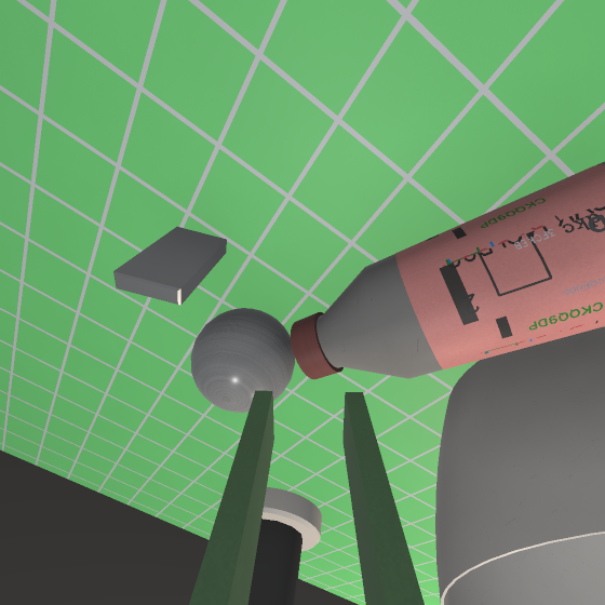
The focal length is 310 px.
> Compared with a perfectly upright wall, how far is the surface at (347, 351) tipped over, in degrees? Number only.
61
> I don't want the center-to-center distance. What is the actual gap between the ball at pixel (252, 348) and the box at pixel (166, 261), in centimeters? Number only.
2.3
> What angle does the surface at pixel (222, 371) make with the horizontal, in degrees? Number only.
33
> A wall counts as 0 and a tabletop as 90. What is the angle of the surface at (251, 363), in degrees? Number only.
42
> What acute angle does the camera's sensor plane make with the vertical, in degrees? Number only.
56
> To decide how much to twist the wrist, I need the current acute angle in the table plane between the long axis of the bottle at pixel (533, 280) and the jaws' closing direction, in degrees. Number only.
31
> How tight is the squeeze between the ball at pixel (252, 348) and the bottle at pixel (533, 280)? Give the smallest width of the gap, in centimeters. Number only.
0.7
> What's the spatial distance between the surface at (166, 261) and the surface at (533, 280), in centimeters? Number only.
13.0
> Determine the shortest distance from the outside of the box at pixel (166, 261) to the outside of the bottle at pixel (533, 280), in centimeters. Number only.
4.5
